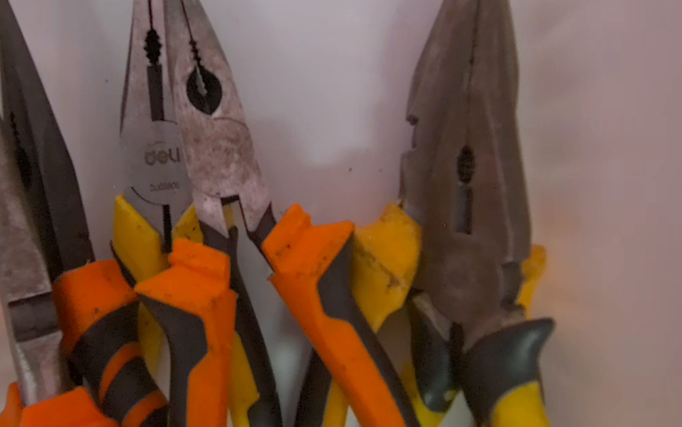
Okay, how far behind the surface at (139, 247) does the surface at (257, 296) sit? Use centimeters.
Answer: 2.4 centimetres.
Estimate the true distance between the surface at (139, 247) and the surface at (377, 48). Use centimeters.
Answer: 7.9 centimetres.
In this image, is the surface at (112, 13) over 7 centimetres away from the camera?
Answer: Yes.
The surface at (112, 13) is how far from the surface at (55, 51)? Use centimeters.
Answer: 1.9 centimetres.
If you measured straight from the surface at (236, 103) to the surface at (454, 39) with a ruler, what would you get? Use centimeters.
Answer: 5.0 centimetres.
